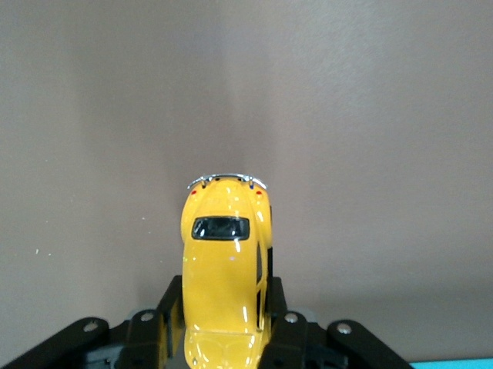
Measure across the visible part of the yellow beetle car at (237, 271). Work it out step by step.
Physical size ≈ 4.2 cm
Edge pixels: (182, 271), (270, 271)
Size in pixels = 270 − 182 = 88 px
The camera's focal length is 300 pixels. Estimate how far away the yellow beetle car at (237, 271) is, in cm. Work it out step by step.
Distance from the camera = focal length × physical size / size in pixels = 300 × 4.2 / 88 = 14.3 cm
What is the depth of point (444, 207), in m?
0.213
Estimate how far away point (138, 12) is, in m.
0.214
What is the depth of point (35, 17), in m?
0.220
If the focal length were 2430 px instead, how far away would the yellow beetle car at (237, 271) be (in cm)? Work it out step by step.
Distance from the camera = focal length × physical size / size in pixels = 2430 × 4.2 / 88 = 116.0 cm
